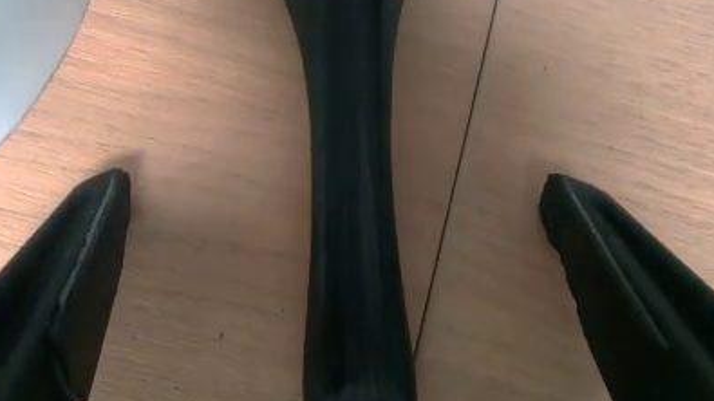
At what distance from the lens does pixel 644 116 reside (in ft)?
0.50

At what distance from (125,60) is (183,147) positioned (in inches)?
1.08

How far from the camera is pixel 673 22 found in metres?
0.16

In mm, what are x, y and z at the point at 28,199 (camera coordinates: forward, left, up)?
(132, 78, 0)

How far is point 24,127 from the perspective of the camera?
136 mm

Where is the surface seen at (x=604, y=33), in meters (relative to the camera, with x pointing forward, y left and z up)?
(0.155, -0.061, 0.042)

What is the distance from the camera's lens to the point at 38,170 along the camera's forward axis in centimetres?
13.4

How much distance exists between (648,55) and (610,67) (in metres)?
0.01

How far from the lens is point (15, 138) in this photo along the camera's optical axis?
135mm

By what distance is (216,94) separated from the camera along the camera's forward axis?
0.14 meters

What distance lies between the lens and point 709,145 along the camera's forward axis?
0.502 ft

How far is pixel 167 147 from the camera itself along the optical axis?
0.14 metres

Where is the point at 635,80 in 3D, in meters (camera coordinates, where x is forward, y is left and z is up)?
(0.154, -0.068, 0.030)

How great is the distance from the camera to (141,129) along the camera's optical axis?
143mm
